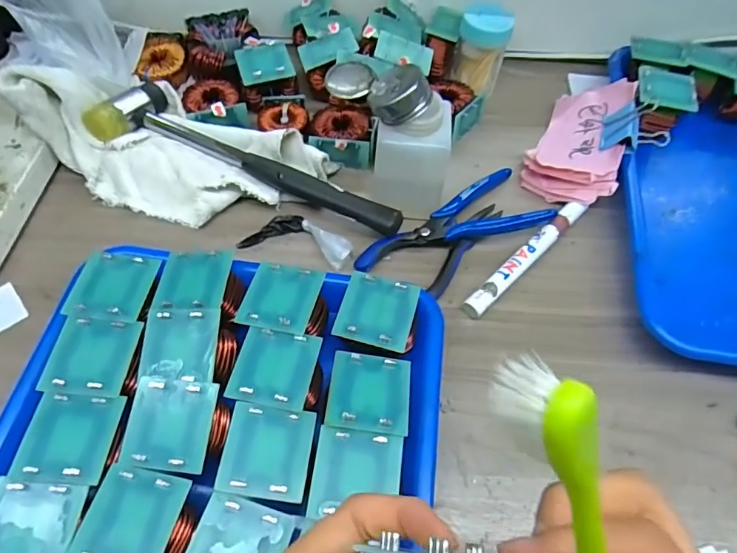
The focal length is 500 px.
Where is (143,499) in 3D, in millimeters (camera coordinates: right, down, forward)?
(-112, 111, 250)

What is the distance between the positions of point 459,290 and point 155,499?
0.776ft

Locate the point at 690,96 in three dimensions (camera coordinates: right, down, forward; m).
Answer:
(0.276, -0.155, 0.431)

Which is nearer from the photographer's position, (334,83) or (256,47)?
(334,83)

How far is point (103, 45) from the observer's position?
0.421 meters

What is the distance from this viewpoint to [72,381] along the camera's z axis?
27.8 centimetres

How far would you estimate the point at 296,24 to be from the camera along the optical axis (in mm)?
469

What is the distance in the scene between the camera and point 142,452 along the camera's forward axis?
26.4 cm

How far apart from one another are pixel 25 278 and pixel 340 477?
0.283m

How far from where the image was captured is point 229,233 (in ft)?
1.295

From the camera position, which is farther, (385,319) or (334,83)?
(334,83)

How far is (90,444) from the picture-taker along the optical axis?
0.867ft

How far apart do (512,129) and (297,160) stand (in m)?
0.212

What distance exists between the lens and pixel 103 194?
1.316 feet

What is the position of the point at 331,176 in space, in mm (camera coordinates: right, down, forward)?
(-32, -85, 424)

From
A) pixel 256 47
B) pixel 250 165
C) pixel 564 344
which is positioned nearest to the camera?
pixel 564 344

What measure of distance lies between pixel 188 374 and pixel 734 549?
0.327 metres

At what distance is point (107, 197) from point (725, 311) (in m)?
0.486

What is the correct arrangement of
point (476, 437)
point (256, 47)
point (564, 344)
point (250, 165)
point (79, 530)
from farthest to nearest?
point (256, 47), point (250, 165), point (564, 344), point (476, 437), point (79, 530)

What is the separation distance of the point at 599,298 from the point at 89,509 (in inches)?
13.78

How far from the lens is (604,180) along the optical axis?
396 millimetres

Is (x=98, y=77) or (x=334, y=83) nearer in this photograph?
(x=334, y=83)

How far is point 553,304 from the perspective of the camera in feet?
1.223
